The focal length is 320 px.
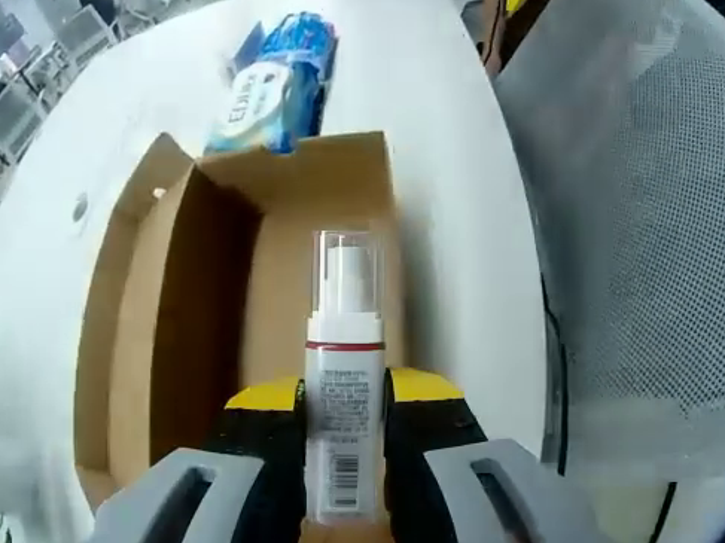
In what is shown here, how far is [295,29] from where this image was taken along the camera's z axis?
1.069ft

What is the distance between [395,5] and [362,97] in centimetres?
30.8

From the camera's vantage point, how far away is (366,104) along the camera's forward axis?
33.8 cm

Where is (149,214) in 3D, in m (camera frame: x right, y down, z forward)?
(-0.227, -0.056, 0.279)

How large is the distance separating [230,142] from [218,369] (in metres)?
0.208

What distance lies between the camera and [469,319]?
24.7 centimetres

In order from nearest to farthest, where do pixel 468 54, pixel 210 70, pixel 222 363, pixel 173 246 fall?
1. pixel 173 246
2. pixel 222 363
3. pixel 468 54
4. pixel 210 70

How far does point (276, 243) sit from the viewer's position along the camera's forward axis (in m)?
0.281

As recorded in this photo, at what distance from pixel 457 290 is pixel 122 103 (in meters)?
0.677

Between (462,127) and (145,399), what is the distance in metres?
0.386

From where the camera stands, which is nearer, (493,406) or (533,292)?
(493,406)

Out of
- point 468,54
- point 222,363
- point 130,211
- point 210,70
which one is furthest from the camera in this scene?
point 210,70

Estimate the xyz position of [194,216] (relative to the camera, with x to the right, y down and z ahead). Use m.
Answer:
(-0.130, -0.041, 0.218)

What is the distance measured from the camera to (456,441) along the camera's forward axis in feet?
0.221

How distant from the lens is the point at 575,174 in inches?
8.99

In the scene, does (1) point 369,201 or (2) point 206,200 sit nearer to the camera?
(2) point 206,200

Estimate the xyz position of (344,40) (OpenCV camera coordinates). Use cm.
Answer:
(-2.1, -35.8, 39.7)

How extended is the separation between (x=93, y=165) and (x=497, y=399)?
2.118 ft

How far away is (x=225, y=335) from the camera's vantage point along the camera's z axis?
25.0 cm

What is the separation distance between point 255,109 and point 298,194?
10.1 cm

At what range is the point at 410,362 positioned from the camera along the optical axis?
0.239 meters

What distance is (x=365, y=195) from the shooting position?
10.34 inches

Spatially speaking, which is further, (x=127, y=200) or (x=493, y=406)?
(x=127, y=200)
